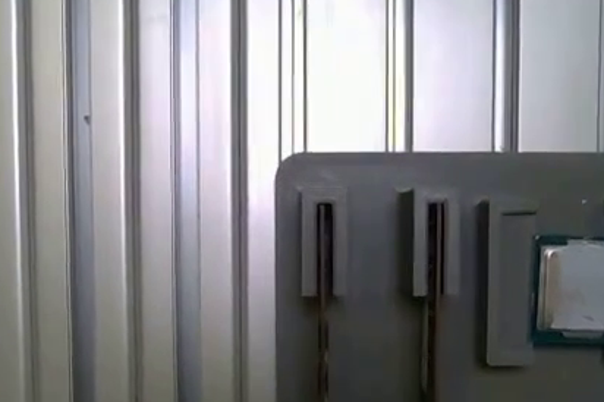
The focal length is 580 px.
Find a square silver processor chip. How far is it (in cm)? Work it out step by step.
Location: (587, 276)
Edges: (583, 335), (588, 241)
Size in pixels = sqrt((588 - 583)^2 + (335 - 241)^2) = 94 px
Real size: about 3.2 cm
Depth = focal length * real size / size in pixels = 580 * 3.2 / 94 = 19.7 cm
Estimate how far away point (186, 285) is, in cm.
21.6
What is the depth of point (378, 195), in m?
0.205
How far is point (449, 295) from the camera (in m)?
0.202
